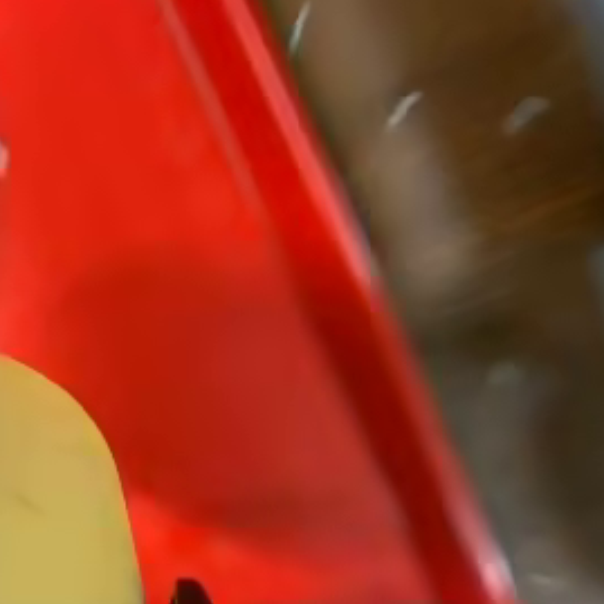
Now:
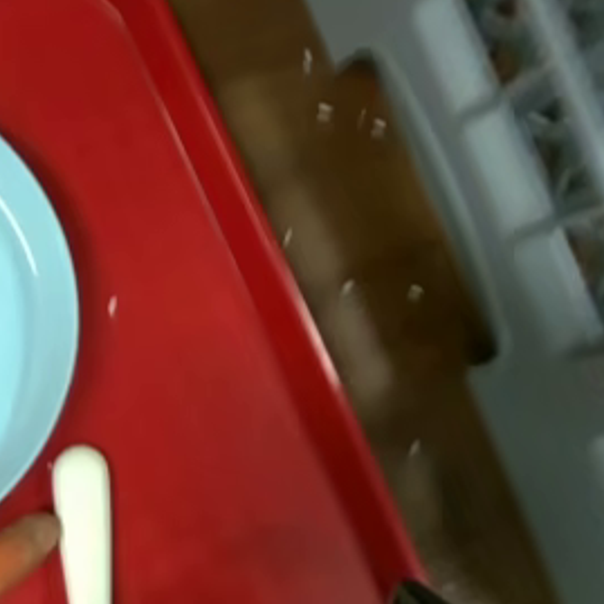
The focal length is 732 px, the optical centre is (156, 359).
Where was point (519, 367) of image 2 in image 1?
out of view
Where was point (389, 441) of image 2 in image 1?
[461, 361]
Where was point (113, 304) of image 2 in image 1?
out of view
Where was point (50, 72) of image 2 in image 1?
out of view
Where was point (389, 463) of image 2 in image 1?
[459, 396]
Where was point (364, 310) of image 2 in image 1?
[429, 150]
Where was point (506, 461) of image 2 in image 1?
out of view
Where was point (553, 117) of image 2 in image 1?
out of view
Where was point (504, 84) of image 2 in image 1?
out of view
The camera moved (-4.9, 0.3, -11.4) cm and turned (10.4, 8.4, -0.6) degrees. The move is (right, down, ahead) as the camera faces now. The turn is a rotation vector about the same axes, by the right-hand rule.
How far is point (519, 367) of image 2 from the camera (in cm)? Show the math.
Same point in image 1: out of view, so can't triangulate
Depth by eye: about 30.8 cm
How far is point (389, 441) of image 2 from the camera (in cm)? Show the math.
Same point in image 1: (461, 361)
Lens distortion: small
Without the rotation = (461, 361) rotated by (-10.4, -8.4, 0.6) degrees = (345, 495)
Disparity in y = 495 - 441 = 54 px
Pixels from centre = 495 - 359 = 136 px
Depth = (focal length * move down - pixels from centre * move ahead) / disparity = (732 * 0.3 - 136 * (-11.4)) / 54 = (219.6 - (-1550.4)) / 54 = 1770 / 54 = 32.8 cm
